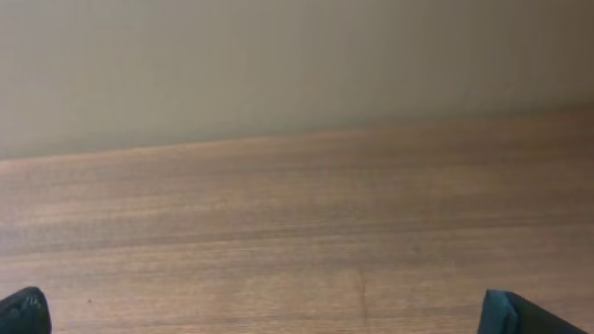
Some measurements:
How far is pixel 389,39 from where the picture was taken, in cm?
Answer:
About 58.7 centimeters.
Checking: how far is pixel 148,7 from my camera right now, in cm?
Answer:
About 55.0 centimeters from the camera.
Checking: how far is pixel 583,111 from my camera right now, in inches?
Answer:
Roughly 24.1 inches.
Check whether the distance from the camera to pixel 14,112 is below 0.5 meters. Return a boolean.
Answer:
False
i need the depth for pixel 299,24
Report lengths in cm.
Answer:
The depth is 57.1 centimeters.
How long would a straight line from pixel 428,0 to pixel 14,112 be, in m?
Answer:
Around 0.576 meters, point to point.
